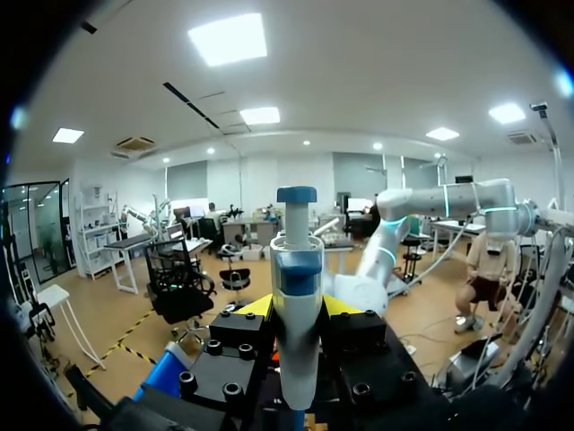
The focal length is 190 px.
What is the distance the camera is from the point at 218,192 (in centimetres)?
520.5

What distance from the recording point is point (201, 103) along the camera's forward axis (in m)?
1.986

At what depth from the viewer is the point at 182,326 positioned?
1541mm

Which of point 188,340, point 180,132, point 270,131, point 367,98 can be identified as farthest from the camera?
point 270,131

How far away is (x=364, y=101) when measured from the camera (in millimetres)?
2232

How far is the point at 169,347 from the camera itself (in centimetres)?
20.3

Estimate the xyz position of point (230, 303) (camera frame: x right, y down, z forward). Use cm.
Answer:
(-80.4, 99.5, 213.8)

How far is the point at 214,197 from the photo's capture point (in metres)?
5.217

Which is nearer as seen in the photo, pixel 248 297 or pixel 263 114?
pixel 248 297

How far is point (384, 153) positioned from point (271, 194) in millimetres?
3598

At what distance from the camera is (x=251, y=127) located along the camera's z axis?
10.797 ft

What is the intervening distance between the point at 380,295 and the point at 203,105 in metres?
2.887

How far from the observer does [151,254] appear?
123.3 centimetres

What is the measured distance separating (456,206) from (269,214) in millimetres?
3848

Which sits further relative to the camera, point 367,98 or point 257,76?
point 367,98

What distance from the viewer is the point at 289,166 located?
202.34 inches

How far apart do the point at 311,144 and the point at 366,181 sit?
2.092 metres

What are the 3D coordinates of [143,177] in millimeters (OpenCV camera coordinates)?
(-4497, -1385, 4165)

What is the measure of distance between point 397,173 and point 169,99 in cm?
607.2

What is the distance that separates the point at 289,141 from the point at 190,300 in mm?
3783

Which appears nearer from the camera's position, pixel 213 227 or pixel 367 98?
pixel 367 98

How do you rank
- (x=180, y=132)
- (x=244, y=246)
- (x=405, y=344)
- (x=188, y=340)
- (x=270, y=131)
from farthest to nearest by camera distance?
(x=244, y=246) > (x=270, y=131) > (x=180, y=132) > (x=188, y=340) > (x=405, y=344)

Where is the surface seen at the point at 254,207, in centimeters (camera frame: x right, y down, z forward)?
(-114.8, -45.7, 523.5)
